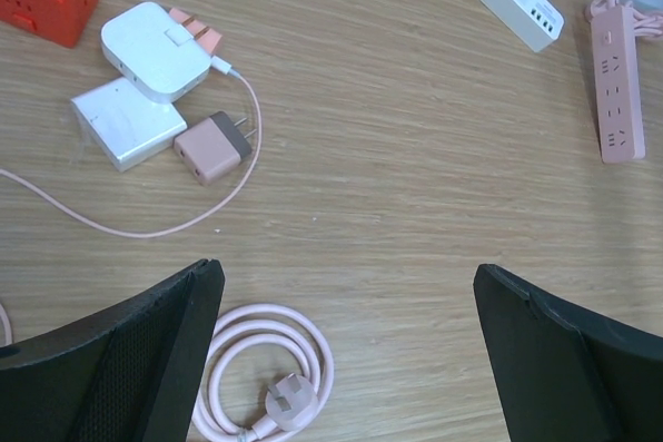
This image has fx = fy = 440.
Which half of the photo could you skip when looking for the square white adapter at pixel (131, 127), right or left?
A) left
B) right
B) right
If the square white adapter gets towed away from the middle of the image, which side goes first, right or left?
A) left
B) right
A) left
